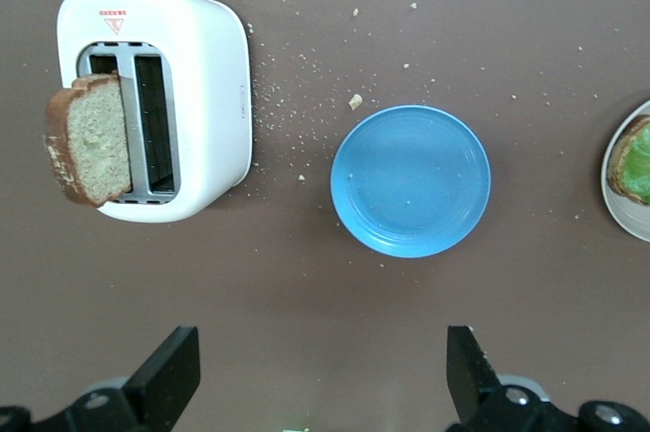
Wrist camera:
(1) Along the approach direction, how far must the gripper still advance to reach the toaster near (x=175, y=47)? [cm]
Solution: About 21.5 centimeters, forward only.
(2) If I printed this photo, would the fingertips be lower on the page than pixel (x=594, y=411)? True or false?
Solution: False.
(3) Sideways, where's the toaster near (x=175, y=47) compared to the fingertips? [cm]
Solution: Best guess: 14.3 centimeters left.
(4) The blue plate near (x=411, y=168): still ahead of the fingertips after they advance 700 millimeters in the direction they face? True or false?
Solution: False
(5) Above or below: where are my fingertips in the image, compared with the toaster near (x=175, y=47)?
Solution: The fingertips appear below the toaster near (x=175, y=47) in the image.
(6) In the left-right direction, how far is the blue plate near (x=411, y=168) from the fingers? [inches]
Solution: For the blue plate near (x=411, y=168): 3.4 inches right.
